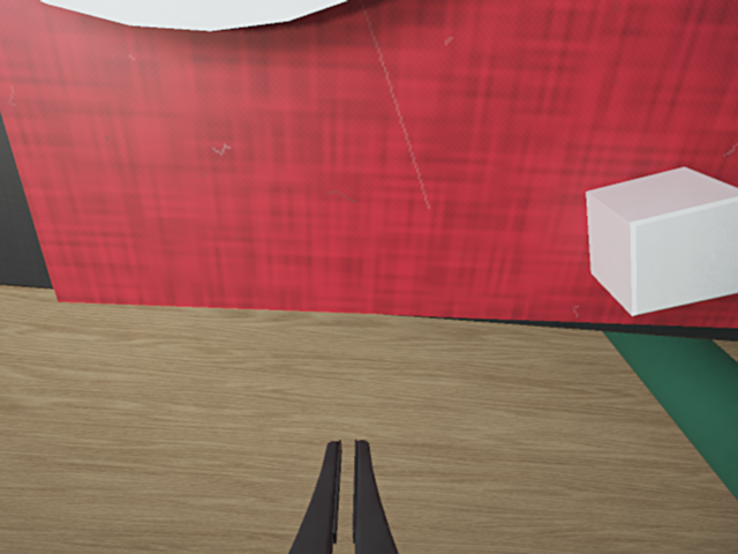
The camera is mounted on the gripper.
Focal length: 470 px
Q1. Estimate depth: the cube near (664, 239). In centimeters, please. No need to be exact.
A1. ~14 cm

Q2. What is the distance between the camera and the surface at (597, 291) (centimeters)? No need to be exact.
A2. ~18 cm

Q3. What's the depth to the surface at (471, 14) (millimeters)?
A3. ~138 mm

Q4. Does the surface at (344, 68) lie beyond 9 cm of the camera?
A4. Yes

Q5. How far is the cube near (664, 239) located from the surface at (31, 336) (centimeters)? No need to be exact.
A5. ~110 cm

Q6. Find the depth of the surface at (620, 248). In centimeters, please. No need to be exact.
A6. ~14 cm

